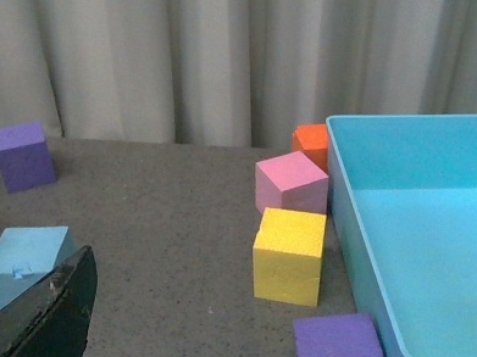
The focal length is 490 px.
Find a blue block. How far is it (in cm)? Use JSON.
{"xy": [27, 254], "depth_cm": 41.7}
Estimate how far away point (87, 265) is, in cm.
9.4
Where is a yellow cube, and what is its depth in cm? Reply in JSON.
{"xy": [289, 239], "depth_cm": 42.7}
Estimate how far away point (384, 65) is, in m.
0.671
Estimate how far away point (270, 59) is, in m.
0.674
